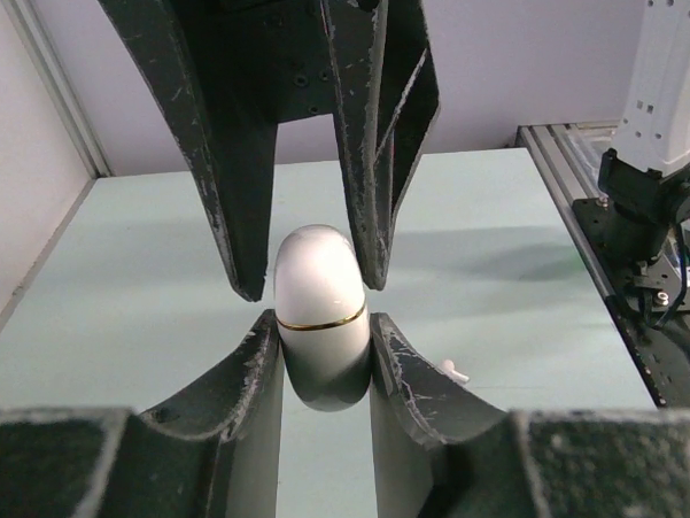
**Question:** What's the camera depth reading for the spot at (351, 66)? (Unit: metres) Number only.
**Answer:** 0.128

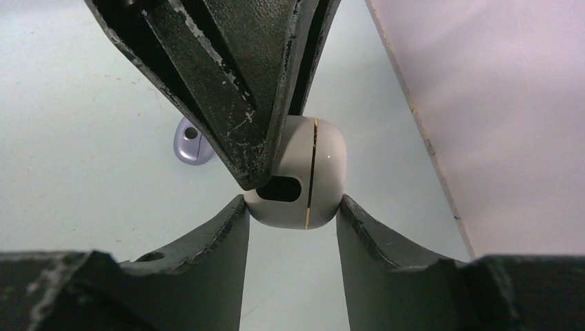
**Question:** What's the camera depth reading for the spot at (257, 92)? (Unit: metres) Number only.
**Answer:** 0.095

